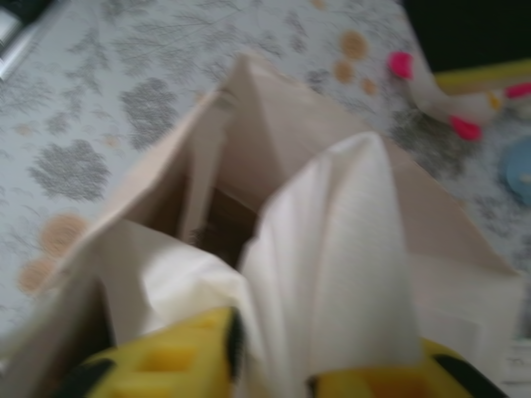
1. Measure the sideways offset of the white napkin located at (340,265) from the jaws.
15 mm right
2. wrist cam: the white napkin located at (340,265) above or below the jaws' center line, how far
28 mm up
